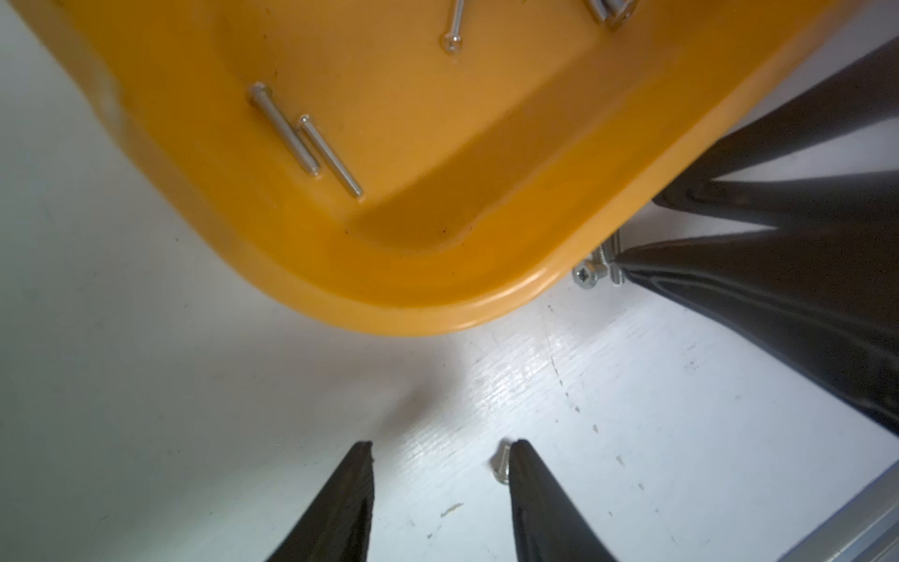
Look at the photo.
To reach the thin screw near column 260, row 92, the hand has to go left.
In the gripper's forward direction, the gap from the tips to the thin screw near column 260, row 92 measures 7 centimeters.
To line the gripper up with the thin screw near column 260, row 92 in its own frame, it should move 7 centimeters left and 9 centimeters up.
